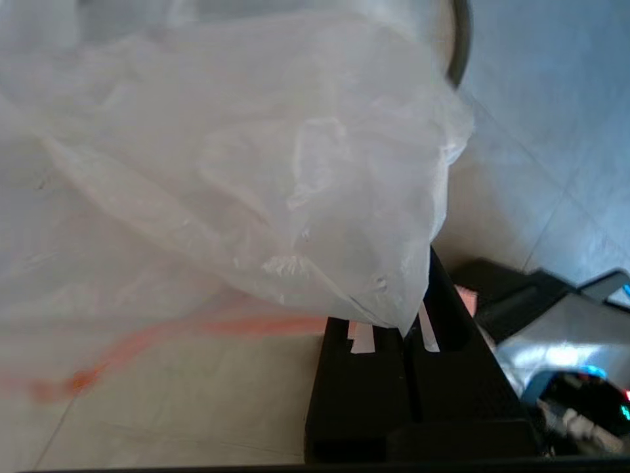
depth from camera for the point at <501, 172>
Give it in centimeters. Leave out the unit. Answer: 68.5
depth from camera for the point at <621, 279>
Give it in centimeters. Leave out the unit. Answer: 52.8
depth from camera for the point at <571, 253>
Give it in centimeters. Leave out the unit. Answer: 80.6
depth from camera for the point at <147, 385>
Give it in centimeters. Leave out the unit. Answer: 53.0
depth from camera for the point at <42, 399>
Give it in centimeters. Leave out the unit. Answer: 48.4
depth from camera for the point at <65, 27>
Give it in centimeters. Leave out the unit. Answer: 41.1
